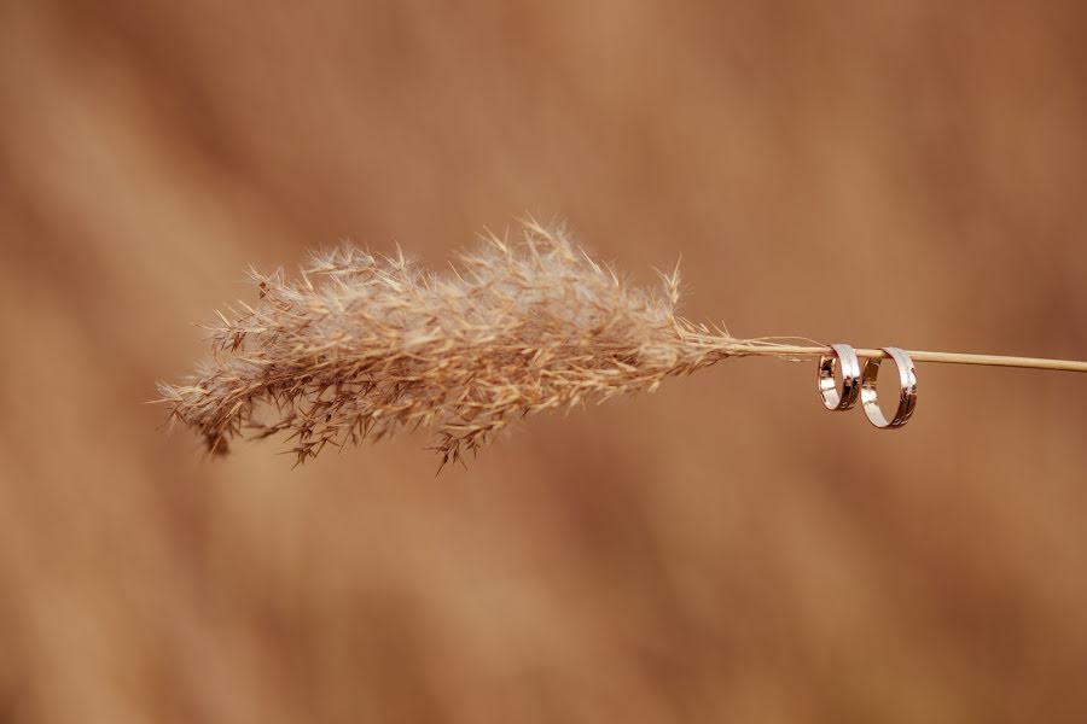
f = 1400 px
(1) how wide is the dried reed plume, more than 2.1 cm? Yes or no?
Solution: yes
(2) Give the depth of the dried reed plume relative to the camera. (in cm) Roughly is fine.
Solution: 36
(3) If you measured the dried reed plume with a tape, what would you get along its longest side (cm)? Roughly is fine.
Solution: 15
